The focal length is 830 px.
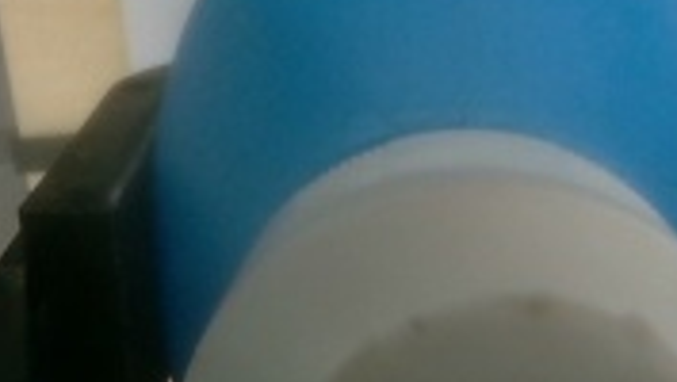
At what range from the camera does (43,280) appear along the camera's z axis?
77 mm

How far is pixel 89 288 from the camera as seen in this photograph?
0.254 feet

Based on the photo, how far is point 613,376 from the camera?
0.053 m

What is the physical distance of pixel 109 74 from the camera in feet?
1.474

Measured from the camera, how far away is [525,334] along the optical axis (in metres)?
0.053

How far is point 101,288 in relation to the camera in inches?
3.05

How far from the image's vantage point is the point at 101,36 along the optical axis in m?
0.443

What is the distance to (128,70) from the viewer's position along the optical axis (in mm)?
446
